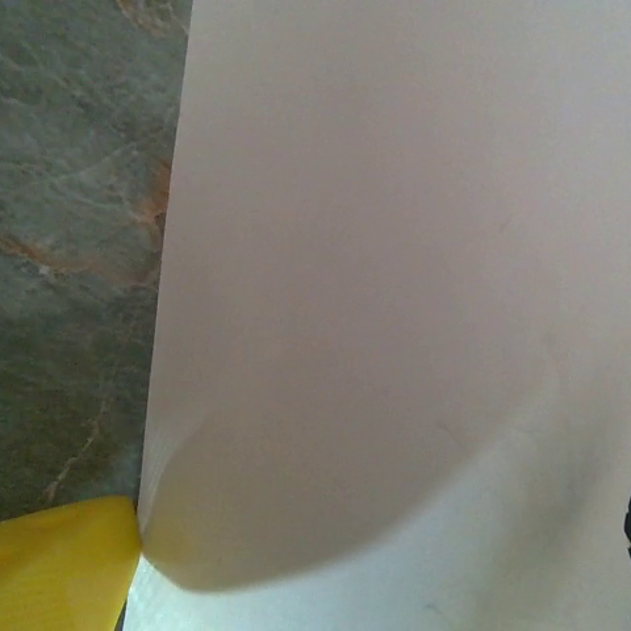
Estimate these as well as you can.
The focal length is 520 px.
TCP correction for the white paper located at (480, 276) = right: 0.019 m / up: 0.035 m
fingers to the white paper located at (480, 276) forward along the gripper's pointing direction = 0.026 m
